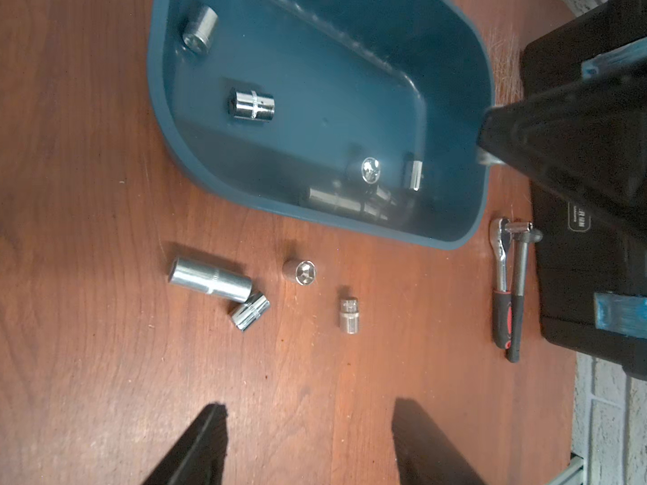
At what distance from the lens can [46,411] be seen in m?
0.15

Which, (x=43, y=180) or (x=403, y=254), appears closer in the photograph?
(x=43, y=180)

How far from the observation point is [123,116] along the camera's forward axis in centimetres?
16.7

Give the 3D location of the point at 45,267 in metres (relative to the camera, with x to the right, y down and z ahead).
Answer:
(-0.143, 0.012, 0.151)

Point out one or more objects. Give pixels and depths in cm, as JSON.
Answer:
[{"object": "long socket", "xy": [210, 279], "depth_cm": 18.1}, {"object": "ratchet wrench", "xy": [503, 279], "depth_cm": 38.3}]

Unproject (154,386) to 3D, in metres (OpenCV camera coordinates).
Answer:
(-0.102, 0.081, 0.181)

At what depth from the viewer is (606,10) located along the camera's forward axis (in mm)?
337

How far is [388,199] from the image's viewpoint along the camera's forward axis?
26.8 cm

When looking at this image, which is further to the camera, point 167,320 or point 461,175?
point 461,175

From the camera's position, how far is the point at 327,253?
9.73 inches

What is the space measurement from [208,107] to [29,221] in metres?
0.11

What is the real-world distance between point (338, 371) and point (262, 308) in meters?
0.10

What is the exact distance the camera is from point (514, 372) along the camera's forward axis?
0.42 meters

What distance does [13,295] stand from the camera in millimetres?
145

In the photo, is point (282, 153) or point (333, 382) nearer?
point (282, 153)

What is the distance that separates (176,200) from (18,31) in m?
0.10

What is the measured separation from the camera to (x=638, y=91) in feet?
0.35

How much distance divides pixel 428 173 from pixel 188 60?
0.22 m
